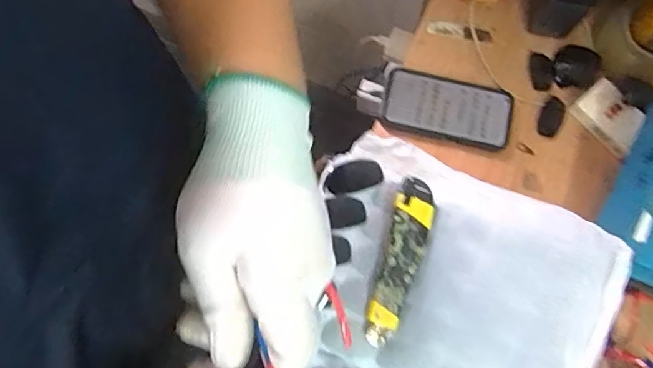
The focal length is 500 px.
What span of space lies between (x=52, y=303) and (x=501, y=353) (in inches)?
15.06

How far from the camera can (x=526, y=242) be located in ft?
1.573

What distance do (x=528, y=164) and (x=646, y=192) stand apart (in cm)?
14.3

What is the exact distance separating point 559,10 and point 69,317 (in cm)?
72.9

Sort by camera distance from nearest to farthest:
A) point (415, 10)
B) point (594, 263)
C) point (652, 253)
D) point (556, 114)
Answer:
point (594, 263) < point (652, 253) < point (556, 114) < point (415, 10)

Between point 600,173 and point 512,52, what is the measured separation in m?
0.194

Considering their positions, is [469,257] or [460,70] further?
[460,70]

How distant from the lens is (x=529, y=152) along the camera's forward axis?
25.25 inches

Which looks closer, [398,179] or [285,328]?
[285,328]

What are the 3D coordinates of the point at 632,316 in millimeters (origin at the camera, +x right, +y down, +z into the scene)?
(362, 157, 593)

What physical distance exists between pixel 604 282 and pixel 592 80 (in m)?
0.335

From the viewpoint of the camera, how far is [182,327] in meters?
0.261

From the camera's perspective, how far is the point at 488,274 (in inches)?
19.06

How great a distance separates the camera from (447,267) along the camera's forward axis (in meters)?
0.492

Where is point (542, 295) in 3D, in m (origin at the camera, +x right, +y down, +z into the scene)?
(0.202, 0.104, 0.468)

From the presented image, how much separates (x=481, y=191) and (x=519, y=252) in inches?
2.70

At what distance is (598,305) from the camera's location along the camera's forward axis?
45.4 centimetres

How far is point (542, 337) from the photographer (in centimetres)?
46.2

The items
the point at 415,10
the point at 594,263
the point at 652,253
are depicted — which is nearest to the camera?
the point at 594,263

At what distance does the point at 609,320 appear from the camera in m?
0.454

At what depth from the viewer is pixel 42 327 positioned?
0.252 metres

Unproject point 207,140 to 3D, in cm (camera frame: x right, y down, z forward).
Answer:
(-5.8, -2.1, 24.7)
